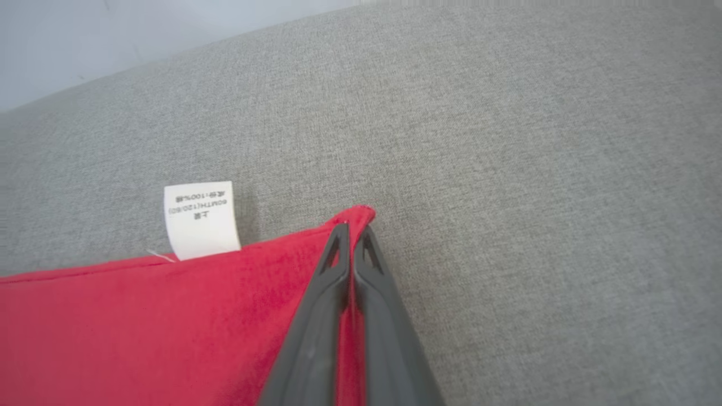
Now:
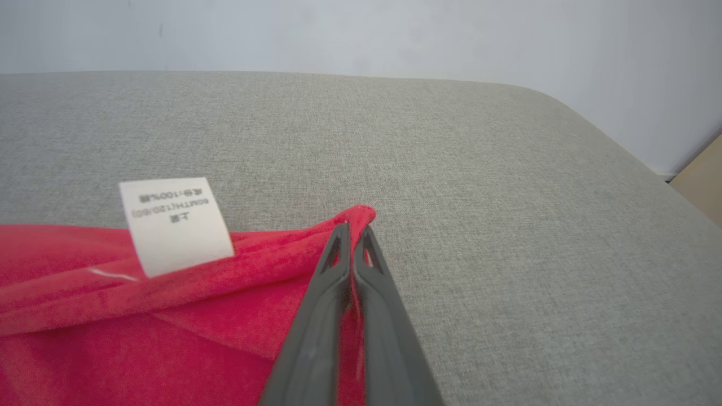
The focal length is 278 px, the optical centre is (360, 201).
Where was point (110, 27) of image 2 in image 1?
[63, 22]
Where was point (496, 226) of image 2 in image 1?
[561, 324]
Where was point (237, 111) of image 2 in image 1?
[183, 145]
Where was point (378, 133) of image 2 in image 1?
[370, 145]
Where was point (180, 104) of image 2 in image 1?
[121, 146]
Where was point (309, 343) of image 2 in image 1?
on the gripper
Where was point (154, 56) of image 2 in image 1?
[120, 40]
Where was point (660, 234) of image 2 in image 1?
out of view
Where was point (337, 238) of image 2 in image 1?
on the gripper
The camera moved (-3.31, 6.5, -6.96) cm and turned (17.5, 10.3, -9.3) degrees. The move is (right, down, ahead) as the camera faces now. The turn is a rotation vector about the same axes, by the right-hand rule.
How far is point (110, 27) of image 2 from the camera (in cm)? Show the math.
Same point in image 1: (63, 22)
Lens distortion: too large to triangulate
Estimated depth ~ 38.9 cm
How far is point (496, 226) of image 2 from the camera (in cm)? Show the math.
Same point in image 1: (561, 324)
Lens distortion: small
Without the rotation = (561, 324) rotated by (-17.5, -10.3, 9.3) degrees = (496, 456)
Shift in y = 456 - 226 = 230 px
Pixels from centre = 456 - 201 = 255 px
Depth = (focal length * move down - pixels from centre * move ahead) / shift = (278 * 6.5 - 255 * (-6.96)) / 230 = (1807 - (-1774.8)) / 230 = 3581.8 / 230 = 15.6 cm
